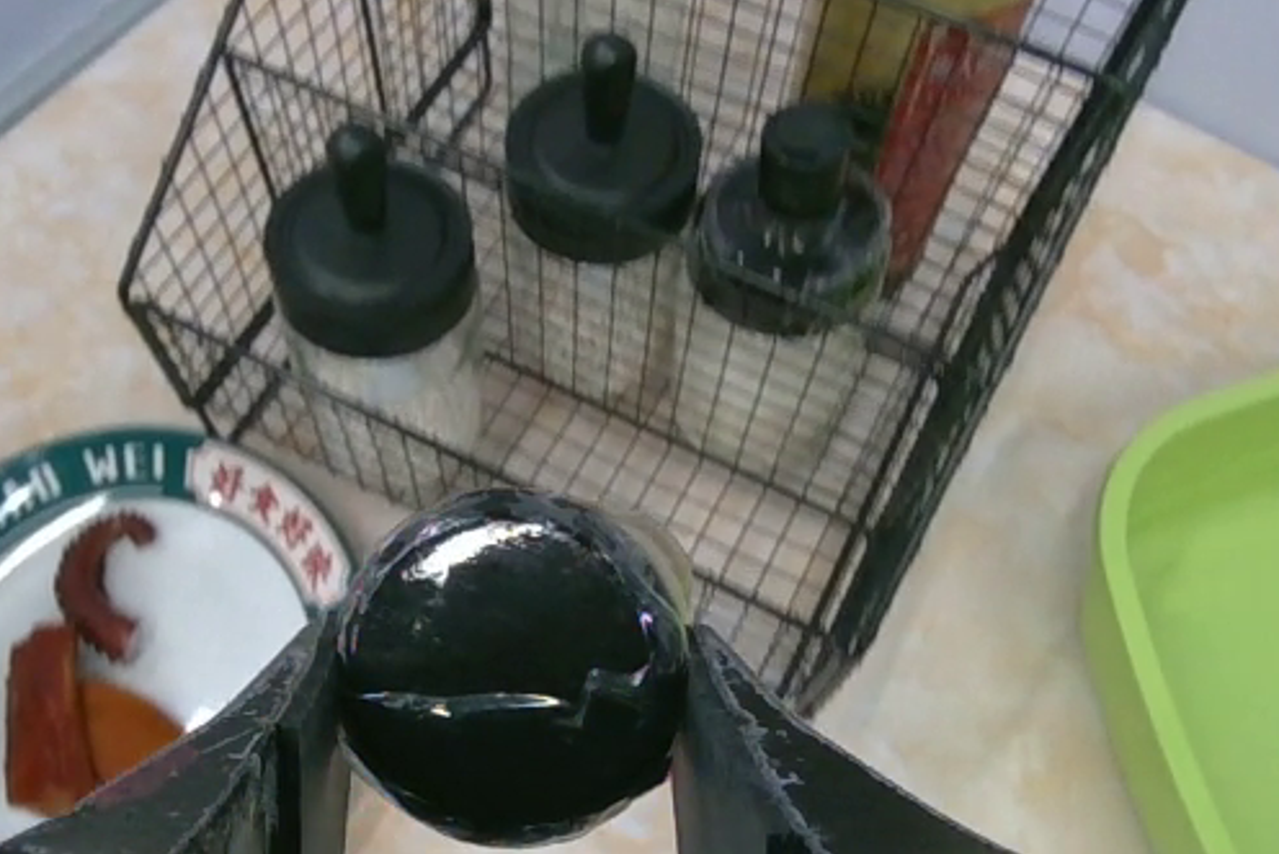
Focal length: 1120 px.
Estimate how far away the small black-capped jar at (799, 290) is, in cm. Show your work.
True size ≈ 5.3 cm
Endpoints: (690, 263), (865, 307)
Size in pixels = √((865 − 690)² + (307 − 263)²) = 180 px
Depth = focal length × true size / size in pixels = 1120 × 5.3 / 180 = 33.0 cm
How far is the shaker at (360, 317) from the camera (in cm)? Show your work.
True size ≈ 5.7 cm
Endpoints: (284, 325), (476, 305)
Size in pixels = √((476 − 284)² + (325 − 305)²) = 193 px
Depth = focal length × true size / size in pixels = 1120 × 5.7 / 193 = 33.1 cm
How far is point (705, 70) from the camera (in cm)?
52.5
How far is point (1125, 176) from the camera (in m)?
0.515
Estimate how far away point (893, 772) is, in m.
0.406
